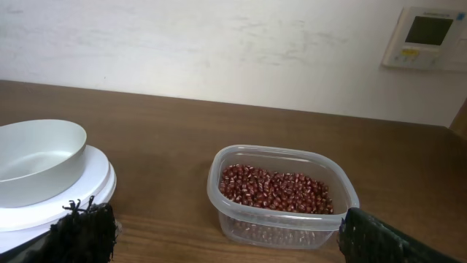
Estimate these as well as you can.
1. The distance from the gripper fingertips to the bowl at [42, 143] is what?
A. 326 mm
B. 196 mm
A
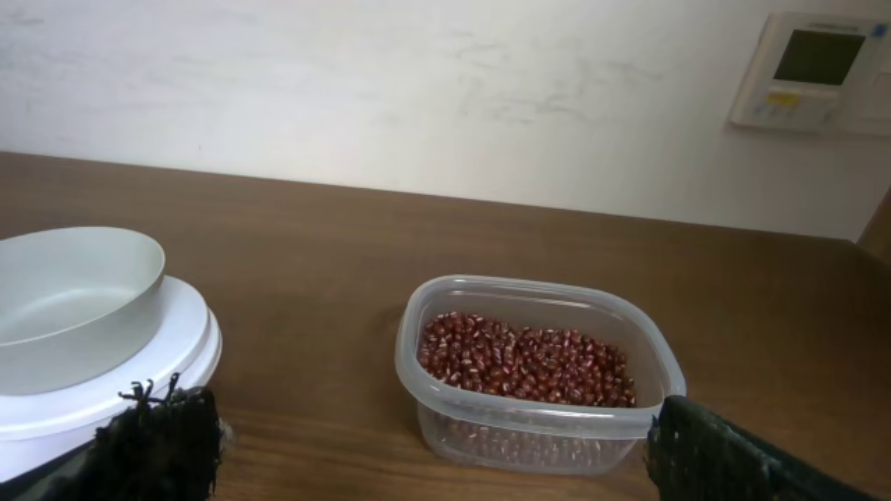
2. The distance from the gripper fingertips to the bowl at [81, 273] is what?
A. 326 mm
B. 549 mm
A
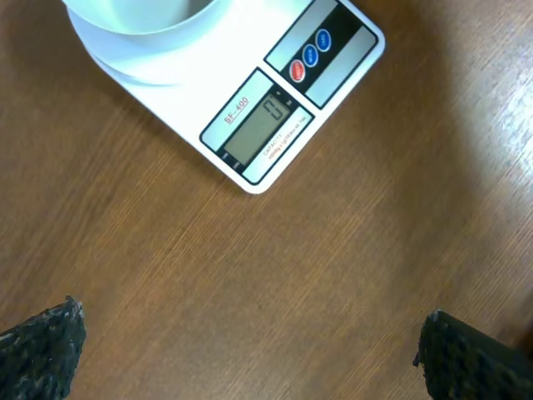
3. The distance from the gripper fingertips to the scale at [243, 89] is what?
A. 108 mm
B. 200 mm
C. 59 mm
B
